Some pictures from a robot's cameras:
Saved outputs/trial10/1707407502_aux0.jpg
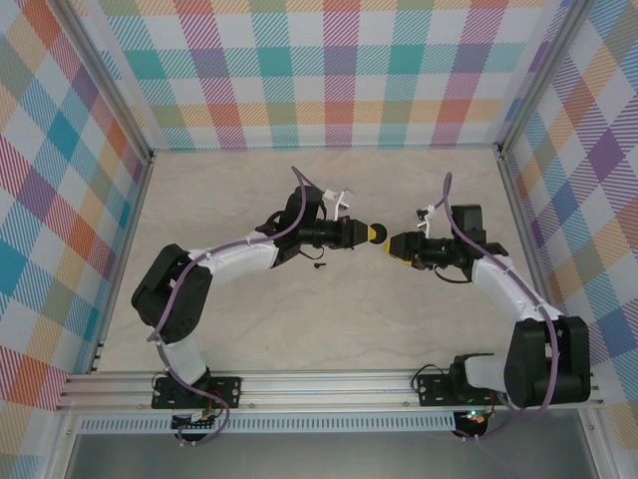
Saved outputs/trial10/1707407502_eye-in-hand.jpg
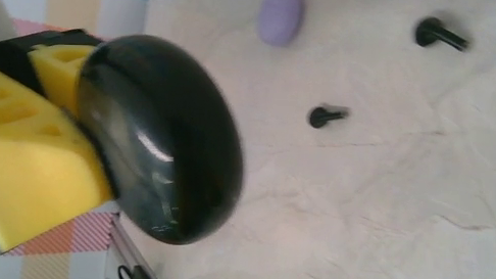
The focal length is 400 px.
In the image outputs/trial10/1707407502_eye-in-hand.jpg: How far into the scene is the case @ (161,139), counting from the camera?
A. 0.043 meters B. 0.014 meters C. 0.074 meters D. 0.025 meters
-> C.
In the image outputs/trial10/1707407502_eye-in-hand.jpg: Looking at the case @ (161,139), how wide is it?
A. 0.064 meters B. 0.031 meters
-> B.
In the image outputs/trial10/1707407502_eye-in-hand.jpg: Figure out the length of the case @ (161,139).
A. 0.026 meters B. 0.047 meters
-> B.
